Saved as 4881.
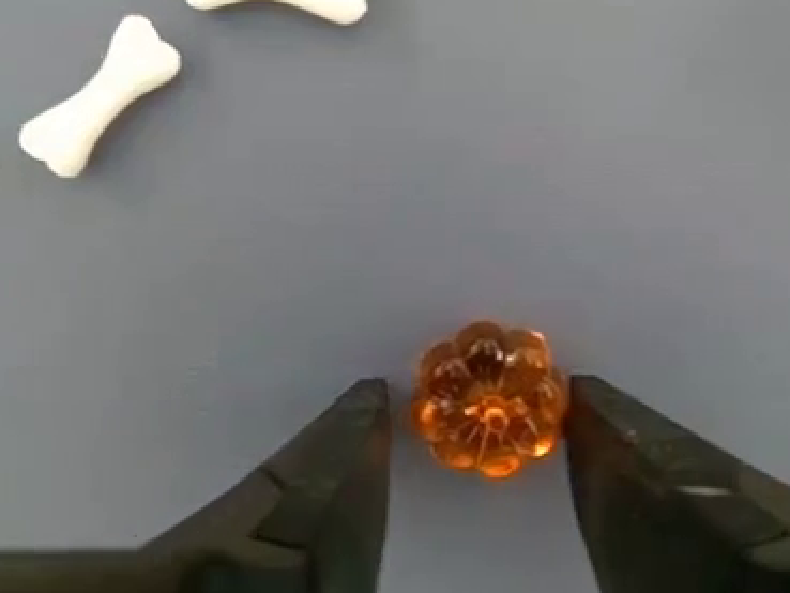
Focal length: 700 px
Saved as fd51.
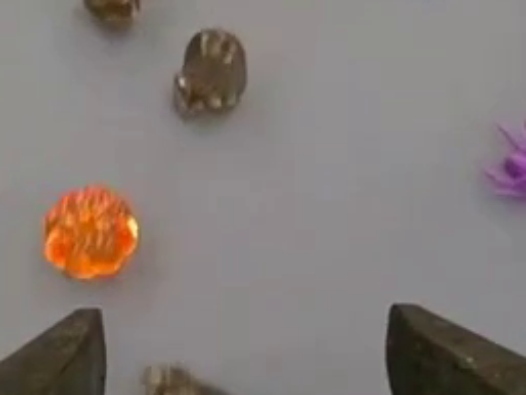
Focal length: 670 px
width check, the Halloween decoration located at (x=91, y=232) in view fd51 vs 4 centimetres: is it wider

No.

